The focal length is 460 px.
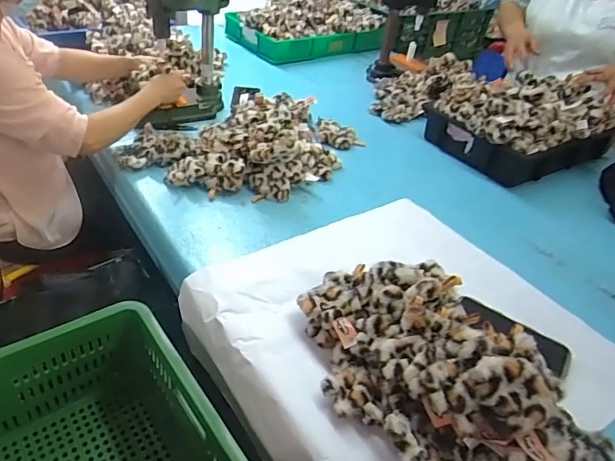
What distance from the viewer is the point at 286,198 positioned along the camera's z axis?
0.95 meters

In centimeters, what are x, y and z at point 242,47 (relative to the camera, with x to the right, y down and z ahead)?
(-25.9, -72.6, 180.9)

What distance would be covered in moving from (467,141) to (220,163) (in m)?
0.61

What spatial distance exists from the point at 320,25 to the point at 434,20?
89.6 cm

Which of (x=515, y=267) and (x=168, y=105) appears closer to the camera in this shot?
(x=168, y=105)

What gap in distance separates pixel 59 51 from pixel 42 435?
0.91 m

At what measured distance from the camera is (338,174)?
1074 mm

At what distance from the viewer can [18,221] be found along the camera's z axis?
1.00m

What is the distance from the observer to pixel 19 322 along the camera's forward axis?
0.76 meters

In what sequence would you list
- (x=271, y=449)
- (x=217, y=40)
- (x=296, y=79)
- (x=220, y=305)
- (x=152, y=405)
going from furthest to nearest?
(x=217, y=40)
(x=296, y=79)
(x=152, y=405)
(x=220, y=305)
(x=271, y=449)

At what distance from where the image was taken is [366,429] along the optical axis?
22.51 inches

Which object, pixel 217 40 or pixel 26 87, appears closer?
pixel 26 87

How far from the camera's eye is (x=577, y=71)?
1391 millimetres

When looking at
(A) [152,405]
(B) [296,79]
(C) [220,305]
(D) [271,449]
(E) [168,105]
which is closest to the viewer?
(D) [271,449]

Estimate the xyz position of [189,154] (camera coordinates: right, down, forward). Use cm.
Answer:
(-25.8, -16.6, 98.9)

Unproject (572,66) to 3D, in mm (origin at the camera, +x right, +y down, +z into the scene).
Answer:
(778, -485, 1439)

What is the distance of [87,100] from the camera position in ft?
4.10

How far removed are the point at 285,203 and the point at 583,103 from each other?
0.92 meters

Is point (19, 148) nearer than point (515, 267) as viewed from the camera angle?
Yes

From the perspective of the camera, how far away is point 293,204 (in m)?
0.94

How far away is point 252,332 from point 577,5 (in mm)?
1510

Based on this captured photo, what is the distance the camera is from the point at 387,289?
2.116 ft

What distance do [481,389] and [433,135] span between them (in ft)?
2.93
